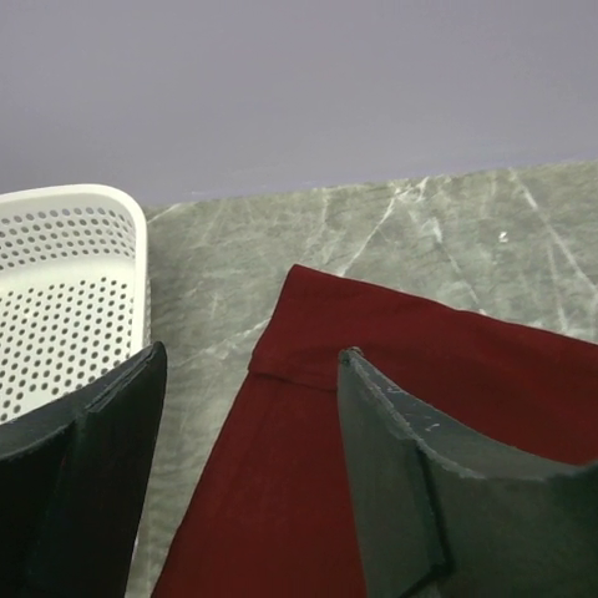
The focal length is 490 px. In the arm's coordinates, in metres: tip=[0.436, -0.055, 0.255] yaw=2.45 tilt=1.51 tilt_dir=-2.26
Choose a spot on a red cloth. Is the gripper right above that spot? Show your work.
Red cloth: at (267, 530)
Where the gripper would land: (298, 524)
Offset right in the image: about -0.022 m
Offset up in the image: about -0.004 m
Image right, in the arm's axes = (cos(yaw), sin(yaw)) = (cos(2.45), sin(2.45)) = (-0.770, 0.638)
Image up, in the arm's axes = (-sin(yaw), cos(yaw)) = (-0.638, -0.770)
Move = offset right * image right + offset up * image up = -0.022 * (-0.770, 0.638) + (-0.004) * (-0.638, -0.770) = (0.019, -0.011) m
New position = tip + move = (0.436, -0.055) + (0.019, -0.011) = (0.455, -0.066) m
Distance to move = sqrt(0.019^2 + (-0.011)^2) = 0.022 m
Lined up (within 0.02 m)? 0.022 >= 0.02, so no
